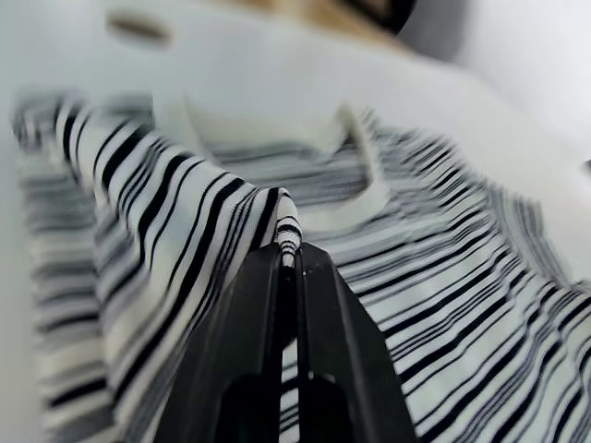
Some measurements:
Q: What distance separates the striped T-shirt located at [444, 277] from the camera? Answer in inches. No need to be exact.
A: 8 in
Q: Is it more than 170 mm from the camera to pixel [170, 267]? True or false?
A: false
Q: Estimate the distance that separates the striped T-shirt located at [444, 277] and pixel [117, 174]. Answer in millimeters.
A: 222 mm
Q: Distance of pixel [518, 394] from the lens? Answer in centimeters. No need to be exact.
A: 18 cm
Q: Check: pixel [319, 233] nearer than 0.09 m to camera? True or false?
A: false
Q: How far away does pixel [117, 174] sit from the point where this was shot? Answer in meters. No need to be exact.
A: 0.13 m
